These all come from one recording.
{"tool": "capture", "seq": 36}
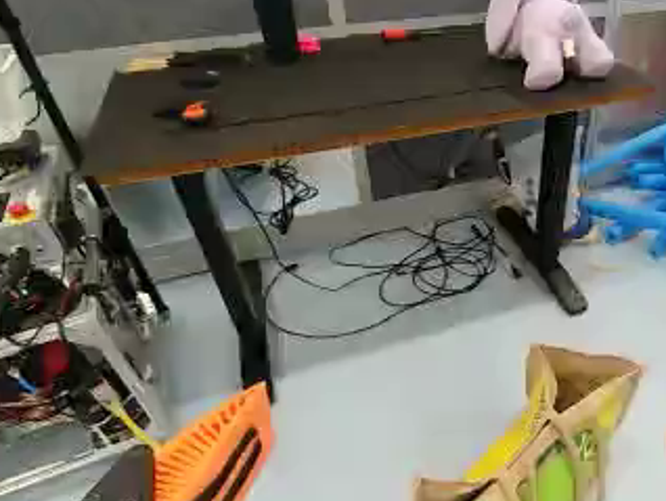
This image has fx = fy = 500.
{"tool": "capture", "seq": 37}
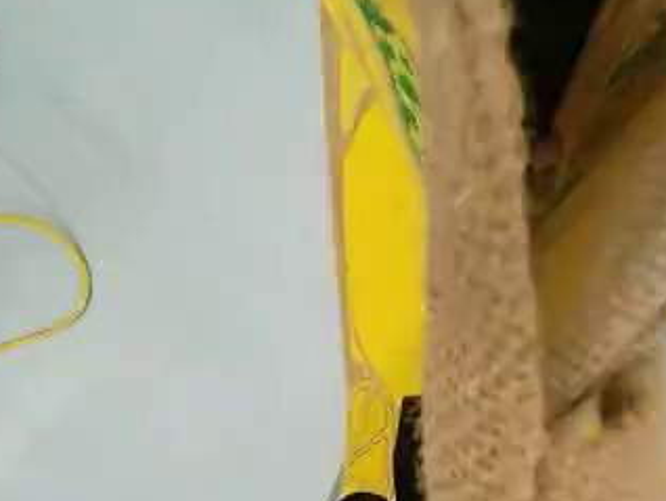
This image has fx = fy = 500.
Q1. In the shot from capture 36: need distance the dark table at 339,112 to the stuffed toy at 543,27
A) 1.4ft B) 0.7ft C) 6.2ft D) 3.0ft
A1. A

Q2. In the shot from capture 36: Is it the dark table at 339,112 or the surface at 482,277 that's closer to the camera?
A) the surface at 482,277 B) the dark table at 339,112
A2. B

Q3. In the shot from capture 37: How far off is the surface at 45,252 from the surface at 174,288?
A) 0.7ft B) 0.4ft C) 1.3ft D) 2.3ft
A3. A

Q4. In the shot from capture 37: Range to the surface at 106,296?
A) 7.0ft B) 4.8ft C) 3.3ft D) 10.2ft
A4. C

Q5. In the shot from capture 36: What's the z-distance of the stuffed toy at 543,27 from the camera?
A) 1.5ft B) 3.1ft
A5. B

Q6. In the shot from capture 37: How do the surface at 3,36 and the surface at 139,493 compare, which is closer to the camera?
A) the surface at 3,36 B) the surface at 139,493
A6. A

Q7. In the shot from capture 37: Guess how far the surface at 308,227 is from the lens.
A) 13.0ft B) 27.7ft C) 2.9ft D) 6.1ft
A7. C

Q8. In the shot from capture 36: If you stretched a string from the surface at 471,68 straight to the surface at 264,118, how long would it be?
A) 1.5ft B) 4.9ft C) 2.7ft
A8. A

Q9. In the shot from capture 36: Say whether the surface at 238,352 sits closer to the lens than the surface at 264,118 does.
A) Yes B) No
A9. B

